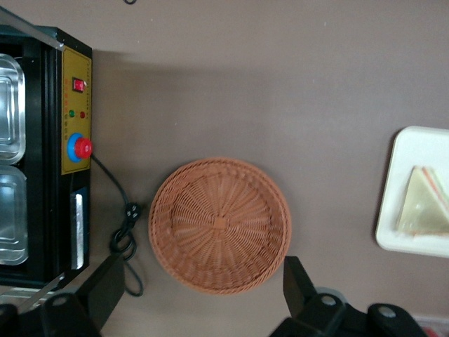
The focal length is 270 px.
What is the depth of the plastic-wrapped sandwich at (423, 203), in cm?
58.8
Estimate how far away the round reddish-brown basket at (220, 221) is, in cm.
55.5
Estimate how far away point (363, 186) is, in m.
0.584
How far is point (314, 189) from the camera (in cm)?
59.0
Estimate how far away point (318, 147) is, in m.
0.577
